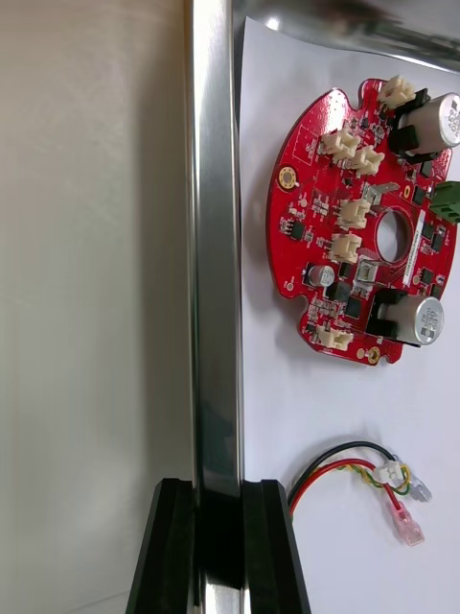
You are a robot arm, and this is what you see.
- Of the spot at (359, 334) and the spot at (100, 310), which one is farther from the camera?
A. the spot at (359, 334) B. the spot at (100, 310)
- A
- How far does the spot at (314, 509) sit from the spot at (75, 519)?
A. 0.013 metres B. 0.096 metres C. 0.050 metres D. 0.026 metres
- B
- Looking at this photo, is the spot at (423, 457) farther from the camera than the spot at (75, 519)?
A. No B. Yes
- B
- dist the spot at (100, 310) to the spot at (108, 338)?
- 0.009 metres.
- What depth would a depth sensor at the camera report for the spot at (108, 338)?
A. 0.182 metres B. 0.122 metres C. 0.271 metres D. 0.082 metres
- B
